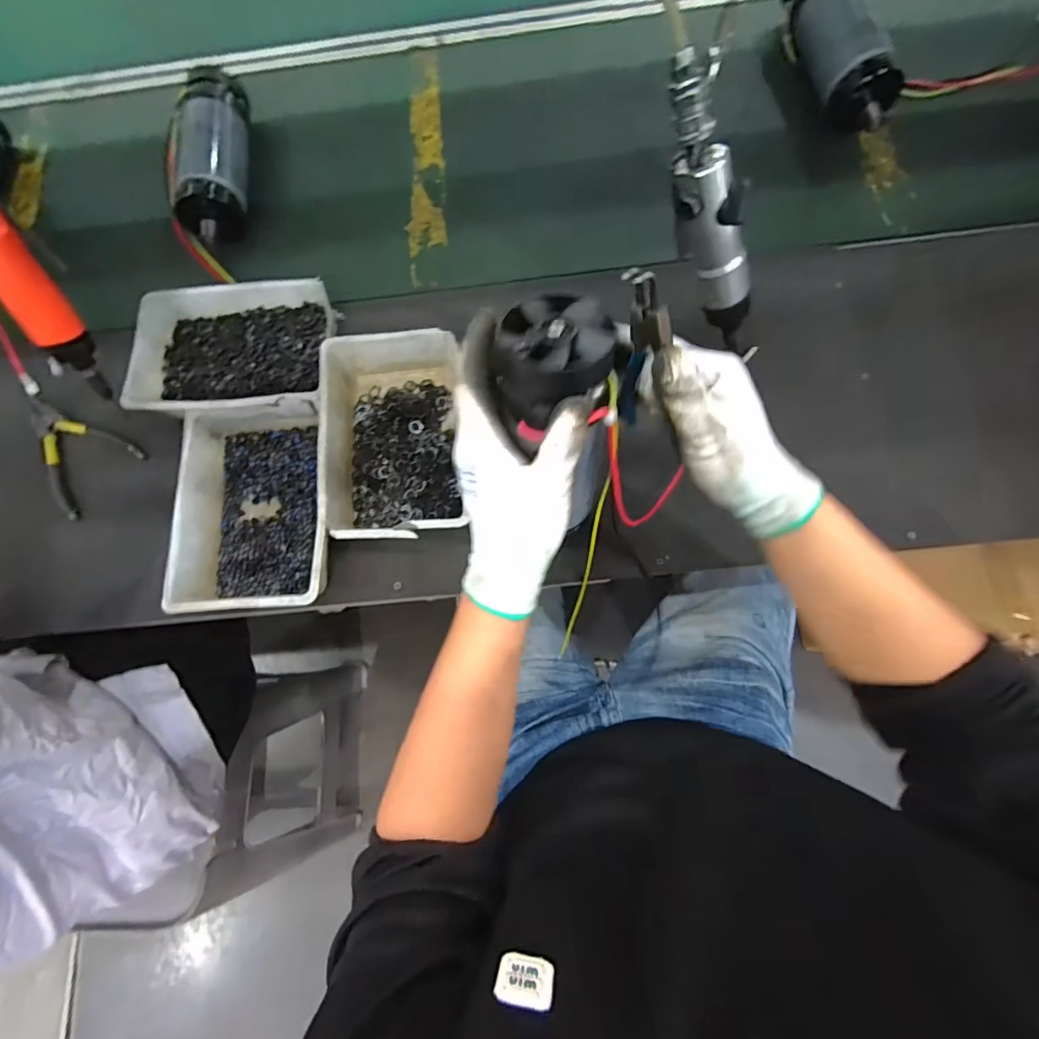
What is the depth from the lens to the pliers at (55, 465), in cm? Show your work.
Edge pixels: (34, 396), (79, 519)
Physical size across the line of sight ≈ 14.5 cm
Size in pixels = √((79 - 34)² + (519 - 396)²) = 131 px
Focal length ≈ 490 px
Distance from the camera = focal length · physical size / size in pixels = 490 · 14.5 / 131 = 54.2 cm
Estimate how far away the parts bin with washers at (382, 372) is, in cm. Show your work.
Edge pixels: (392, 332), (392, 538)
Physical size across the line of sight ≈ 20.6 cm
Size in pixels = 538 - 332 = 206 px
Distance from the camera = focal length · physical size / size in pixels = 490 · 20.6 / 206 = 49.0 cm
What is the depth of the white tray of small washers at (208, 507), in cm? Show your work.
Edge pixels: (244, 407), (244, 610)
Physical size across the line of sight ≈ 20.0 cm
Size in pixels = 610 - 407 = 203 px
Distance from the camera = focal length · physical size / size in pixels = 490 · 20.0 / 203 = 48.3 cm
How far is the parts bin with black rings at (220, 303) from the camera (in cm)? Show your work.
Edge pixels: (131, 350), (335, 333)
Physical size across the line of sight ≈ 21.9 cm
Size in pixels = √((335 - 131)² + (350 - 333)²) = 205 px
Distance from the camera = focal length · physical size / size in pixels = 490 · 21.9 / 205 = 52.3 cm
